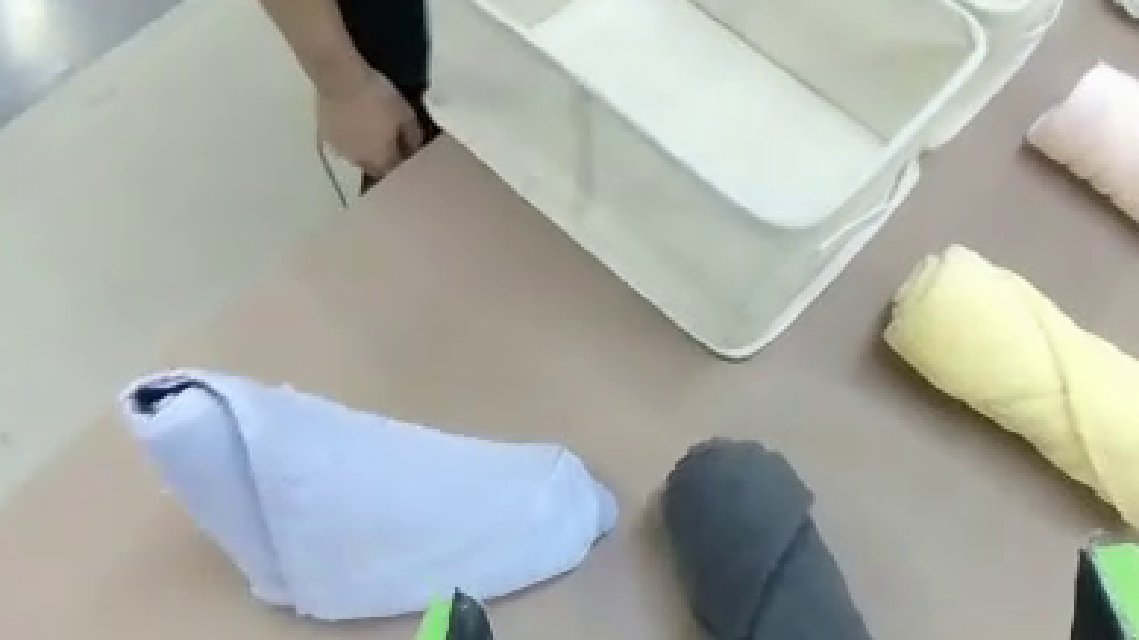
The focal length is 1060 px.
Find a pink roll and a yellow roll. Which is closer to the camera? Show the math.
Pink roll: at (1116, 133), depth ≈ 70.0 cm
Yellow roll: at (973, 324), depth ≈ 59.8 cm
Depths: 59.8 < 70.0
Answer: yellow roll
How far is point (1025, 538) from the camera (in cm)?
61.2
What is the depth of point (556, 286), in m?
0.640
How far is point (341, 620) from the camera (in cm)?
52.6
